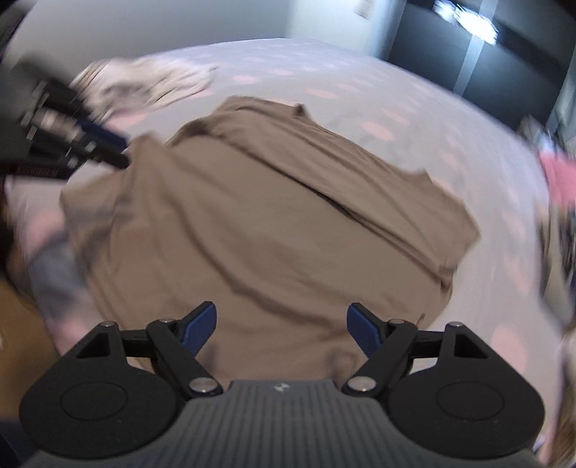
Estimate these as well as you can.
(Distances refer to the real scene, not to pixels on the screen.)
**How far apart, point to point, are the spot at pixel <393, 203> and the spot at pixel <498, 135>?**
roughly 43.9 inches

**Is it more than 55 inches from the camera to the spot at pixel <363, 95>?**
no

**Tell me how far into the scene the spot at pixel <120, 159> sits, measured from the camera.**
roughly 7.7 inches

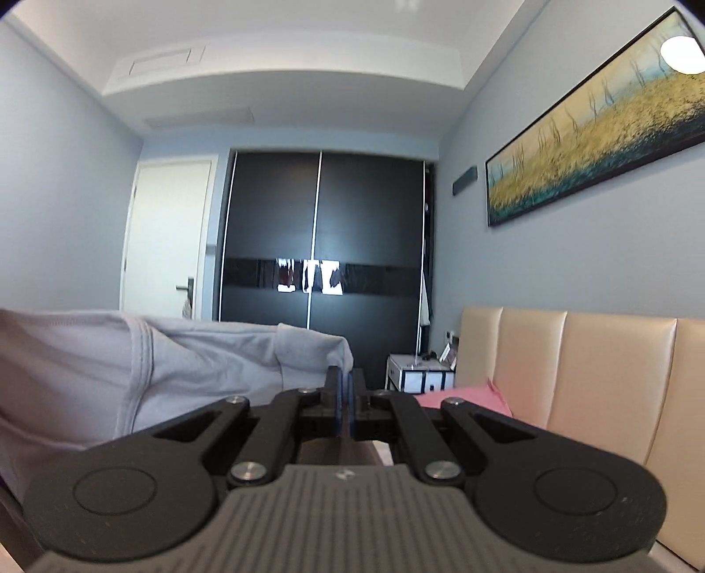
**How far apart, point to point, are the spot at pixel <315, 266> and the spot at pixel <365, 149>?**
roughly 42.9 inches

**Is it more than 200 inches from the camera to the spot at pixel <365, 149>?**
no

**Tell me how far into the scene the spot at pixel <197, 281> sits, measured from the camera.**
roughly 101.1 inches

